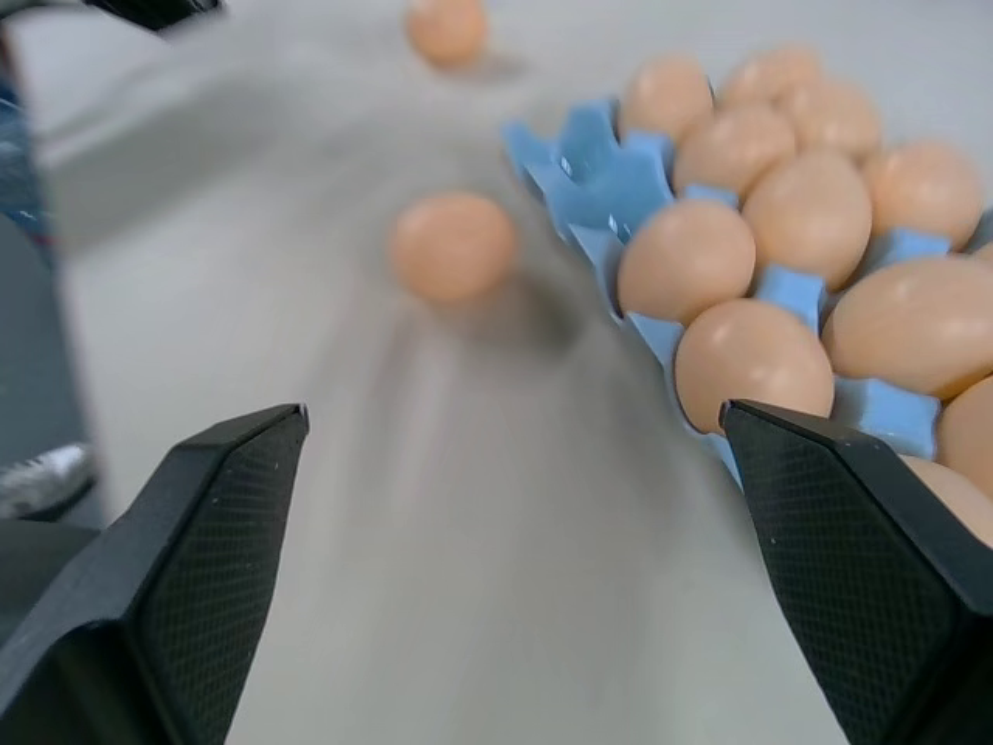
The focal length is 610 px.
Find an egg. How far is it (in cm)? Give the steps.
Location: (747, 348)
Endpoints: (675, 373), (822, 351)
Size in the image = √((822 − 675)² + (373 − 351)²) = 149 px
Physical size ≈ 4.0 cm
Distance from the camera = focal length × physical size / size in the image = 610 × 4.0 / 149 = 16.4 cm
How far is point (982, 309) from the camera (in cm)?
16.8
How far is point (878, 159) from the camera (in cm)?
21.5
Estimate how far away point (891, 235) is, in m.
0.204
